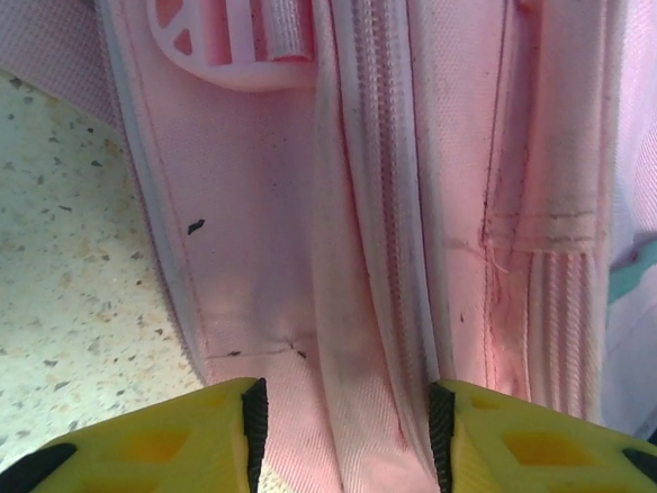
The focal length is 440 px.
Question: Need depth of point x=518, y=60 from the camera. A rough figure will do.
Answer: 0.10 metres.

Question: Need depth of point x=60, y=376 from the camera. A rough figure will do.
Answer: 0.13 metres.

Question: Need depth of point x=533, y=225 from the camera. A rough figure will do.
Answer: 0.10 metres.

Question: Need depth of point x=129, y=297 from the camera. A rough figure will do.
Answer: 0.14 metres.

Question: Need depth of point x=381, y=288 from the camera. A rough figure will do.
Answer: 0.10 metres.

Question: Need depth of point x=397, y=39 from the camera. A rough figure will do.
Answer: 0.08 metres.

